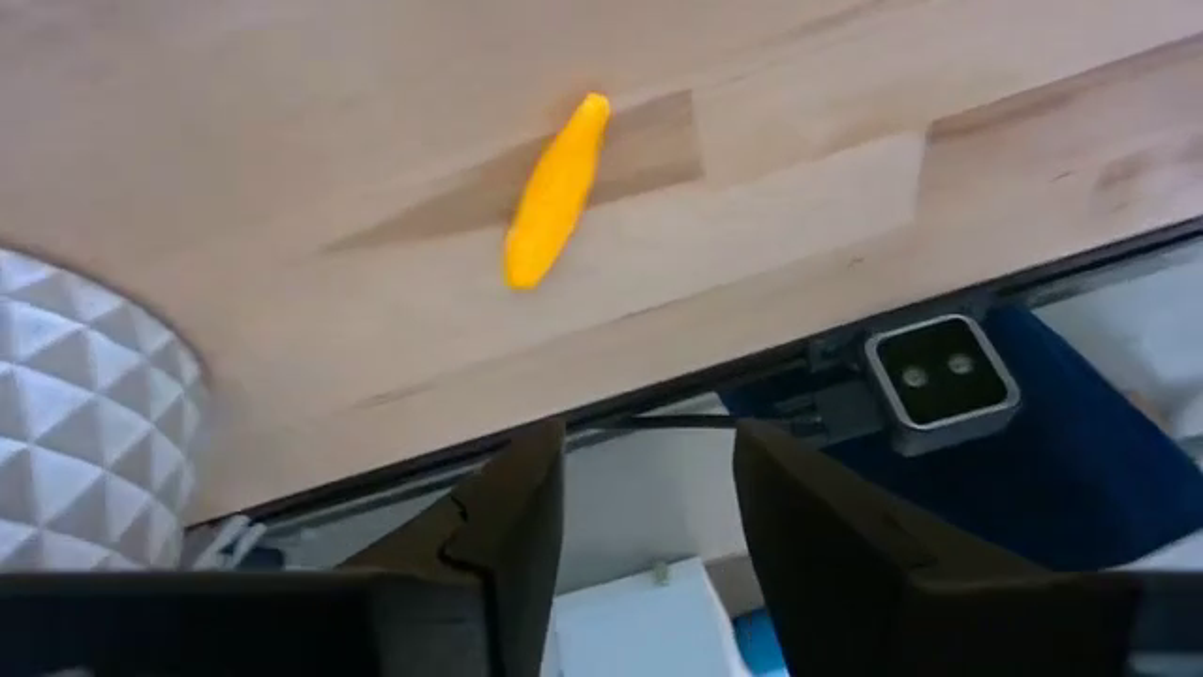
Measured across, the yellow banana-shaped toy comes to 1.7 cm.
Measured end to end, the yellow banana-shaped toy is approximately 6.2 cm.
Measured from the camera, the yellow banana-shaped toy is 16.8 cm away.
